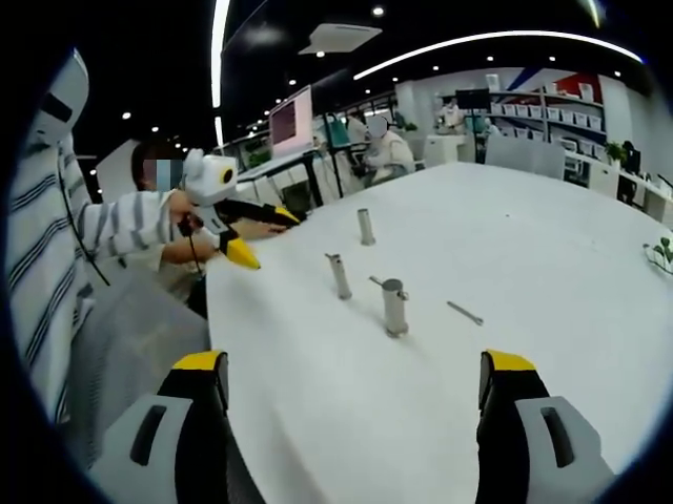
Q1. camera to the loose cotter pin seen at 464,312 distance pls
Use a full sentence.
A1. The camera is separated from the loose cotter pin seen at 464,312 by 225mm.

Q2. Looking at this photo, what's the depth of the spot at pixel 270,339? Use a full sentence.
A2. The camera sees the spot at pixel 270,339 at a depth of 253mm.

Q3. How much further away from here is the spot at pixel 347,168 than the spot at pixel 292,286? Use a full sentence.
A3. The camera's distance to the spot at pixel 347,168 is greater than its distance to the spot at pixel 292,286 by 1845mm.

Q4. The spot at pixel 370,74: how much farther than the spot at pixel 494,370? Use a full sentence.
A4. Relative to the spot at pixel 494,370, the spot at pixel 370,74 is further back by 4305mm.

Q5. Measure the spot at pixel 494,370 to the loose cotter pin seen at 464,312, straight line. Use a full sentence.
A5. The spot at pixel 494,370 and the loose cotter pin seen at 464,312 are 170mm apart.

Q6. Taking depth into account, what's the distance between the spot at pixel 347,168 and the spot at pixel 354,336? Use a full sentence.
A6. The actual distance between the spot at pixel 347,168 and the spot at pixel 354,336 is close to 2195mm.

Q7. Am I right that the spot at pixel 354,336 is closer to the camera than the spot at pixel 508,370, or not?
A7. No

